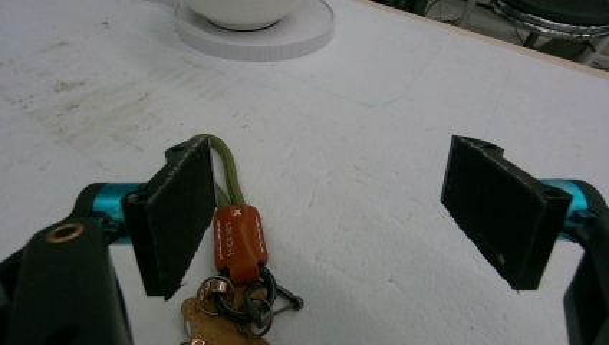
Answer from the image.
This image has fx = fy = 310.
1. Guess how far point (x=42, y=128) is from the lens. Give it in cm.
around 20.6 centimetres
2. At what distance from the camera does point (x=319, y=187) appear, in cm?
around 18.6 centimetres
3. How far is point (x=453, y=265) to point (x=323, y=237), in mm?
around 67 millimetres
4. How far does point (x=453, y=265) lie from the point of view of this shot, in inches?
around 6.2 inches
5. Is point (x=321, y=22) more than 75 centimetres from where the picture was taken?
no
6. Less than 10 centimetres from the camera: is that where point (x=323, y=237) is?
no
